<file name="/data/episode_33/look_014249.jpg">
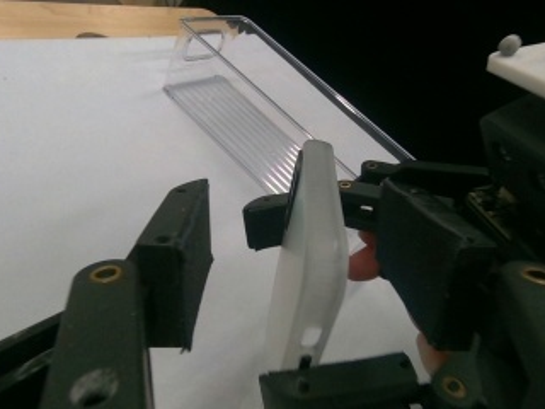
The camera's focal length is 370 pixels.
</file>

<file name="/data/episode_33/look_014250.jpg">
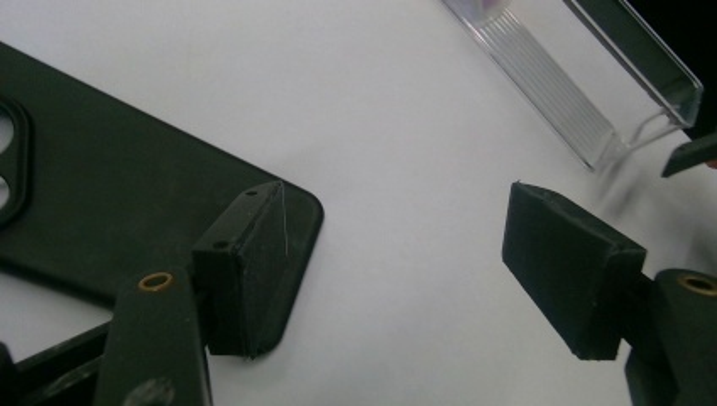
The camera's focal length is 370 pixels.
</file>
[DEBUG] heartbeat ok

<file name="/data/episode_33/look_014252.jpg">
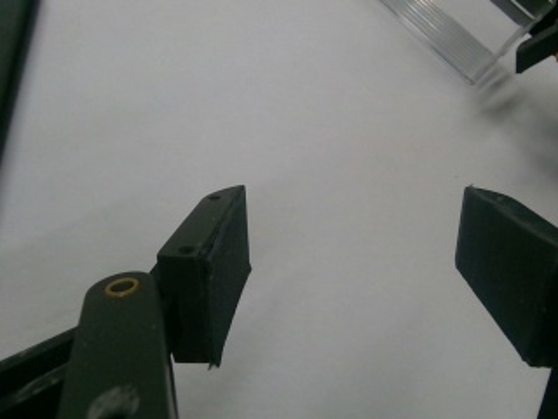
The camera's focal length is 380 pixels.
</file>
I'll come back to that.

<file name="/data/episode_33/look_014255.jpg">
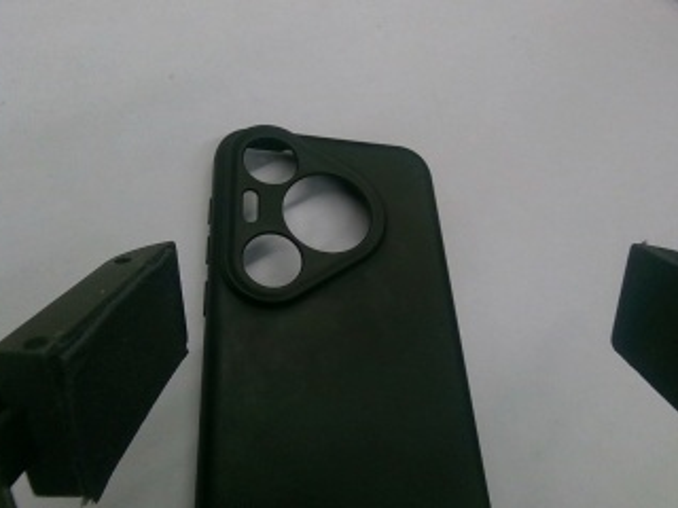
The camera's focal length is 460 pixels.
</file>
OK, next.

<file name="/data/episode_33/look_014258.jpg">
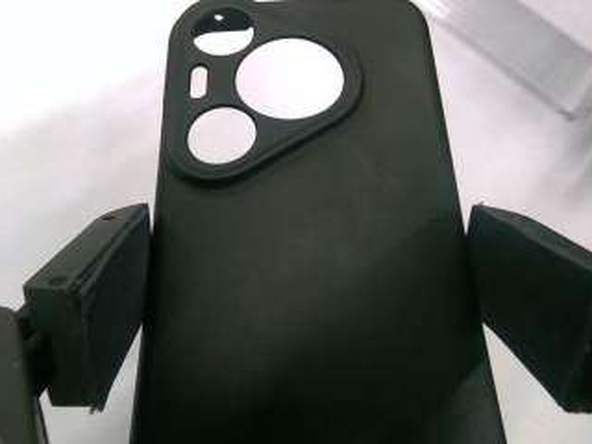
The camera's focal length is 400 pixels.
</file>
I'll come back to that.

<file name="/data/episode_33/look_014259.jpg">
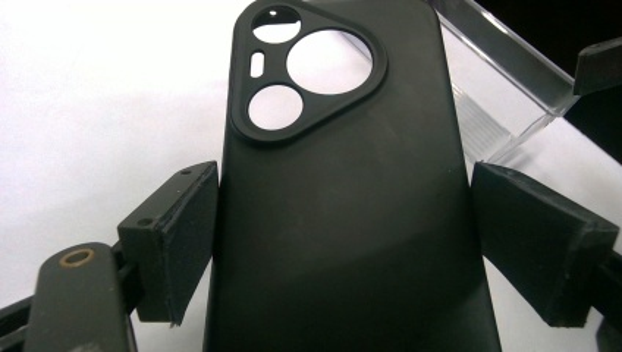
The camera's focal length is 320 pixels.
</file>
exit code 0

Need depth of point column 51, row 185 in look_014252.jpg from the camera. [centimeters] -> 16.6 cm
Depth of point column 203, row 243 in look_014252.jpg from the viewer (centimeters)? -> 7.6 cm
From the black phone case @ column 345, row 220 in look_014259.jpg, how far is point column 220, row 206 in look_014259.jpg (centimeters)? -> 3.7 cm
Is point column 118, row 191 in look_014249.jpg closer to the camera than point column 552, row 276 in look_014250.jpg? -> no
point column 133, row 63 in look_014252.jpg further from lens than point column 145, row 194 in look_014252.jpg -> yes
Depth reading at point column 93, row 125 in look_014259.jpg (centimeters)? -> 17.9 cm
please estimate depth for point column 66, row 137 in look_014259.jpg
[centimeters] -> 16.9 cm
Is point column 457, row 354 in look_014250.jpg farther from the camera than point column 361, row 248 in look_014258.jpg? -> yes
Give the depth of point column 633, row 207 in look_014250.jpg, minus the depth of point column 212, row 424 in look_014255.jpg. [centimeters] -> 20.4 cm
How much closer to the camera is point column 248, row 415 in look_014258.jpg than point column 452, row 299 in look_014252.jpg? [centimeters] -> 12.4 cm
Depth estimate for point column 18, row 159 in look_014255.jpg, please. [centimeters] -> 14.5 cm
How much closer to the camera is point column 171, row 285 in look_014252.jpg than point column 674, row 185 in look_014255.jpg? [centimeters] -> 14.6 cm
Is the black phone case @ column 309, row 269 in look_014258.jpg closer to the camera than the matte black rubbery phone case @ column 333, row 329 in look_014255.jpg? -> yes
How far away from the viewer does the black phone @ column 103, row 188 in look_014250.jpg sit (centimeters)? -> 14.0 cm
